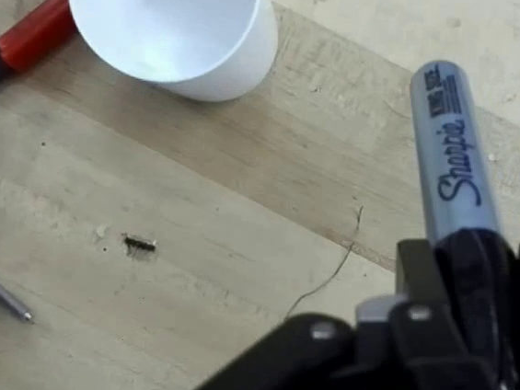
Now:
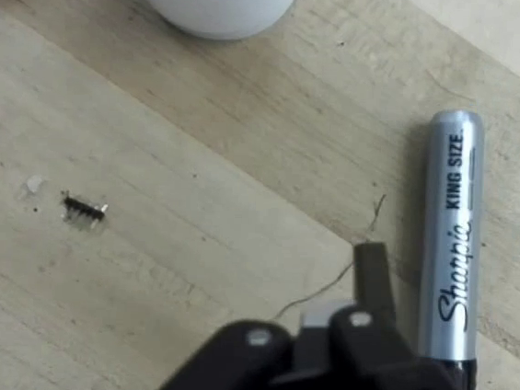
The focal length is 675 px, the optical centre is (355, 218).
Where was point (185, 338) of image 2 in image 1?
[228, 331]
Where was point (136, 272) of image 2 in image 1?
[185, 286]
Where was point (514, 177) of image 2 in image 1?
hidden
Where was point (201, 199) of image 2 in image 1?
[224, 226]
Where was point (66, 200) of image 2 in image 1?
[126, 239]
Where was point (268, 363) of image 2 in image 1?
on the gripper
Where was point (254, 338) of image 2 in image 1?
on the gripper
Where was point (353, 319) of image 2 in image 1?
on the gripper
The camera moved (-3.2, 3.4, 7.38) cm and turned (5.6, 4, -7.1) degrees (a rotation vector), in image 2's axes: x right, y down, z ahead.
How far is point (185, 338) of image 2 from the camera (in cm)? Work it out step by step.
Same point in image 1: (228, 331)
Lens distortion: small
Without the rotation = (228, 331) rotated by (-5.6, -4, 7.1) degrees = (158, 382)
Disparity in y = 382 - 338 = 44 px
Pixels from centre = 382 - 218 = 164 px
Depth = (focal length × move down - pixels from centre × move ahead) / disparity = (675 × 3.4 - 164 × 7.38) / 44 = (2295 - 1210.32) / 44 = 1084.68 / 44 = 24.7 cm
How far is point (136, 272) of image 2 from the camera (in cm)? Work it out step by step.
Same point in image 1: (185, 286)
Lens distortion: small
Without the rotation = (185, 286) rotated by (-5.6, -4, 7.1) degrees = (120, 330)
Disparity in y = 330 - 272 = 58 px
Pixels from centre = 330 - 218 = 112 px
Depth = (focal length × move down - pixels from centre × move ahead) / disparity = (675 × 3.4 - 112 × 7.38) / 58 = (2295 - 826.56) / 58 = 1468.44 / 58 = 25.3 cm
